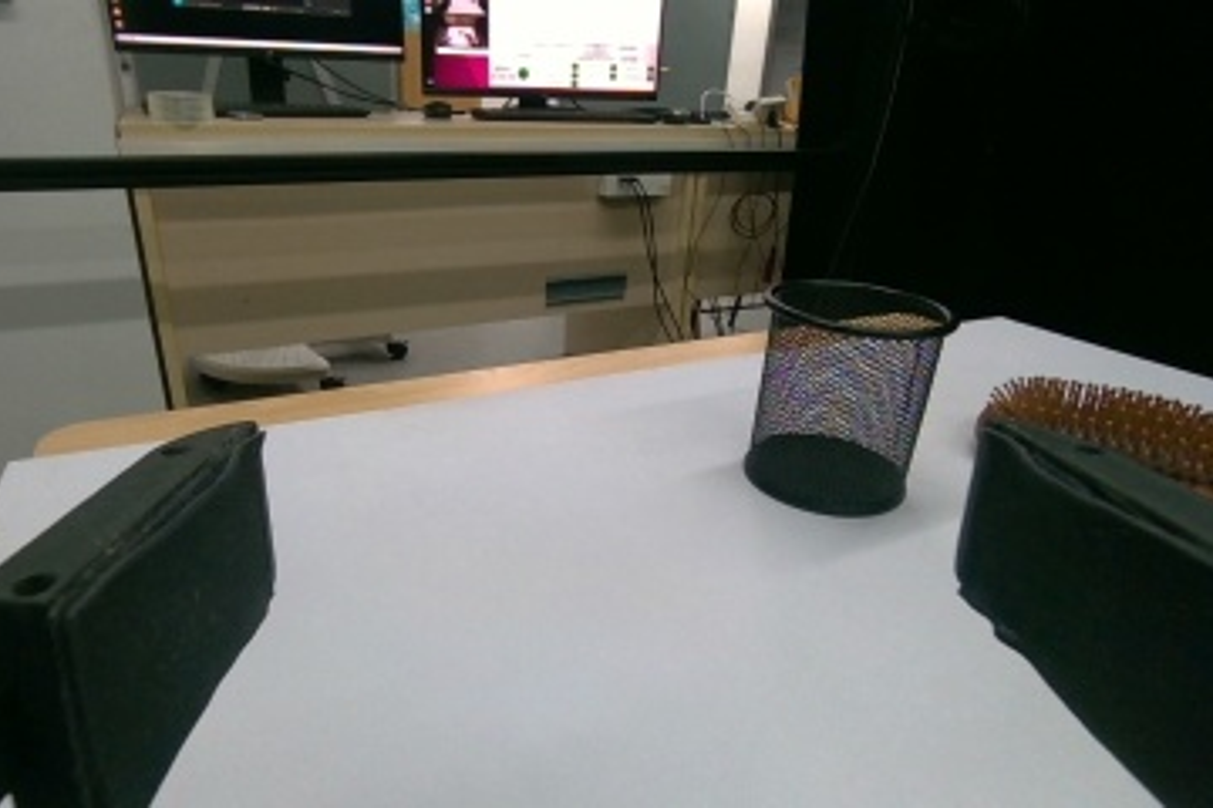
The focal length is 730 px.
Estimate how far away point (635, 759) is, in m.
0.227
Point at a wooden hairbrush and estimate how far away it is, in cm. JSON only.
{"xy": [1180, 439], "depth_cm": 38.3}
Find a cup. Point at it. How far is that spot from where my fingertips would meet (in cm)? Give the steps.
Where the fingertips would meet: at (597, 451), depth ≈ 11.4 cm
Cup: at (857, 331), depth ≈ 32.3 cm
Ahead = object depth - fingertip depth = 32.3 - 11.4 = 20.9 cm
Right of the fingertips ≈ 13.3 cm
Down from the fingertips ≈ -3.9 cm
Distance = √(ahead² + right² + down²) = √(20.9² + 13.3² + (-3.9)²) = 25.1 cm
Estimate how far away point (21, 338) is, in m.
1.244
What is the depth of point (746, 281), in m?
1.897
